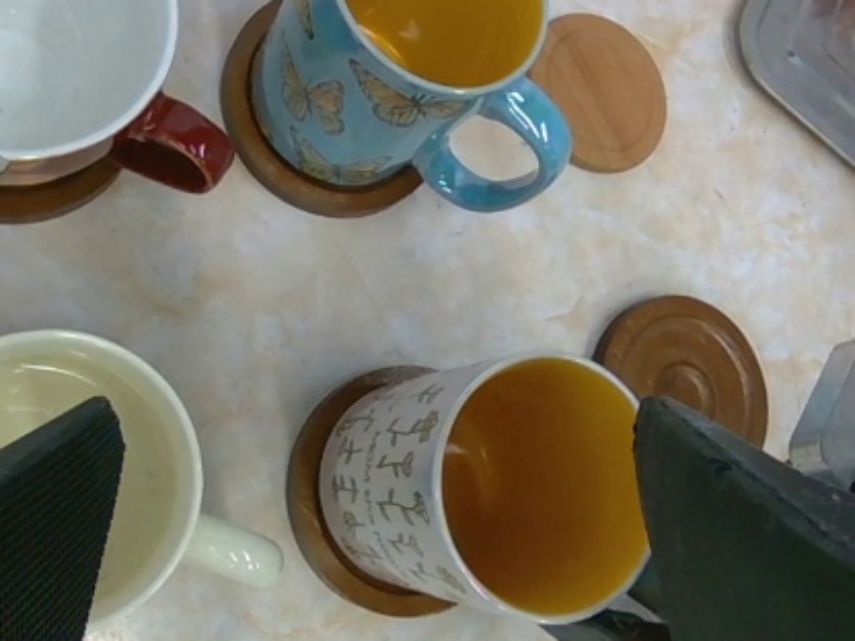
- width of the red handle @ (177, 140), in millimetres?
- Around 36 mm
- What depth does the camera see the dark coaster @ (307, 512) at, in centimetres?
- Around 37.5 cm
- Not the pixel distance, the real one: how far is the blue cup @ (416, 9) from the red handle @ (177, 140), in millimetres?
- Around 122 mm
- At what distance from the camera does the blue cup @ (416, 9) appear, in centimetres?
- Around 36.6 cm
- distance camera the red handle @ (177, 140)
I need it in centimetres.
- Around 30.8 cm
